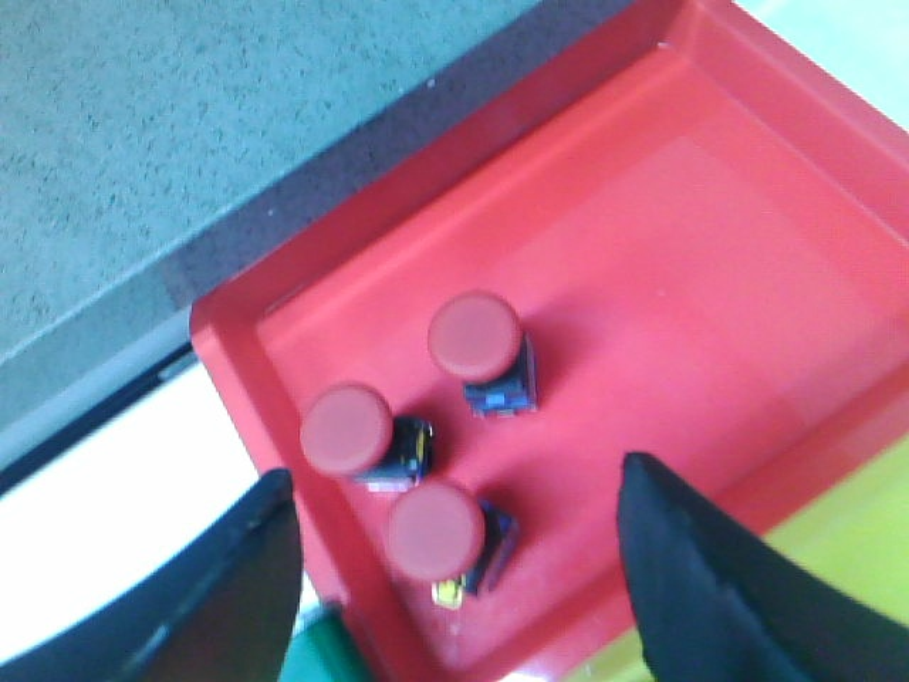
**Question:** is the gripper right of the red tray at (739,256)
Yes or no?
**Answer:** no

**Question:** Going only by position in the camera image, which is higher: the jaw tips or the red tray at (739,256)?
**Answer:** The red tray at (739,256) is higher in the camera image.

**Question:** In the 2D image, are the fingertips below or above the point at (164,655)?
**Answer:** In the 2D image, the fingertips are above the point at (164,655).

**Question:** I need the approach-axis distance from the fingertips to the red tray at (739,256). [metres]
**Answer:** The along-axis distance from the fingertips to the red tray at (739,256) works out to 0.233 m.

